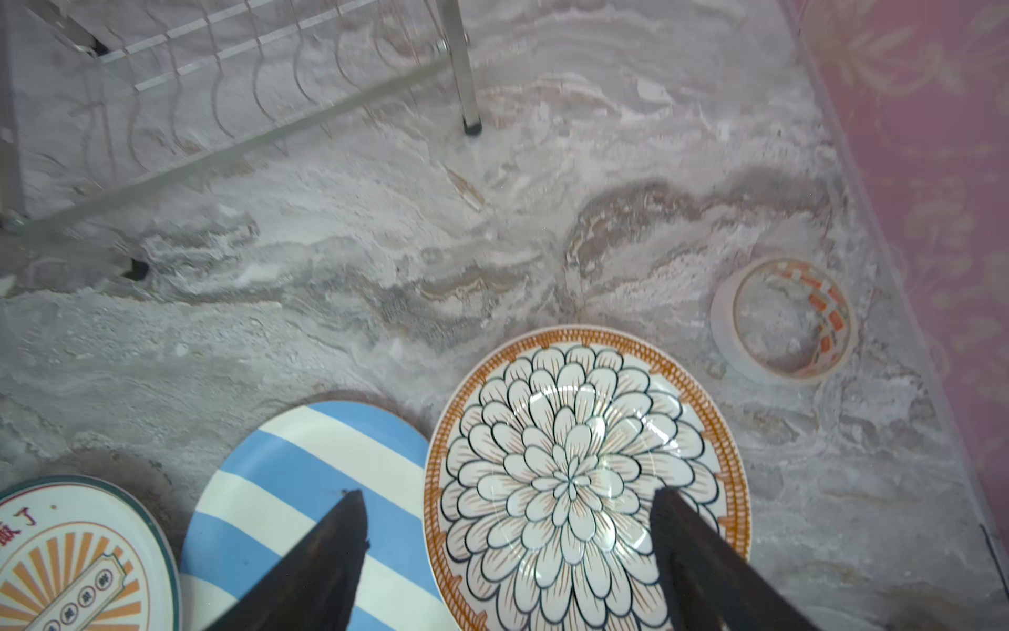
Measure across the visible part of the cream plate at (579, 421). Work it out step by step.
Physical span ≈ 20.3 cm
Opposite edges: (425, 479), (744, 477)
Span in the image = √((744 - 425)² + (479 - 477)²) = 319 px
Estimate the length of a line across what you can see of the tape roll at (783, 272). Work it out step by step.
Physical span ≈ 9.4 cm
Opposite edges: (737, 370), (830, 276)
Span in the image = √((830 - 737)² + (370 - 276)²) = 132 px
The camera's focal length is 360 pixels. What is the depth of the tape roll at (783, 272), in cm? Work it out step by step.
Distance = focal length × physical span / span in the image = 360 × 9.4 / 132 = 25.6 cm
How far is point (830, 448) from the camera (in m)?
0.257
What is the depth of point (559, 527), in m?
0.256
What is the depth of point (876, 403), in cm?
26.2
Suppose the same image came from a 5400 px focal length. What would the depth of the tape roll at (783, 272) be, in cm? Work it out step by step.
Distance = focal length × physical span / span in the image = 5400 × 9.4 / 132 = 384.5 cm
